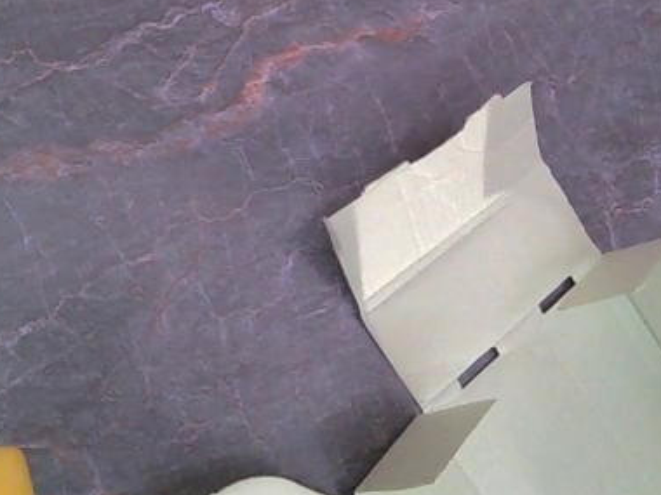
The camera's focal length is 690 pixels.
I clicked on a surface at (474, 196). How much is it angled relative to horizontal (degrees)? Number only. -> 33
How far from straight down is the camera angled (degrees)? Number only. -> 21
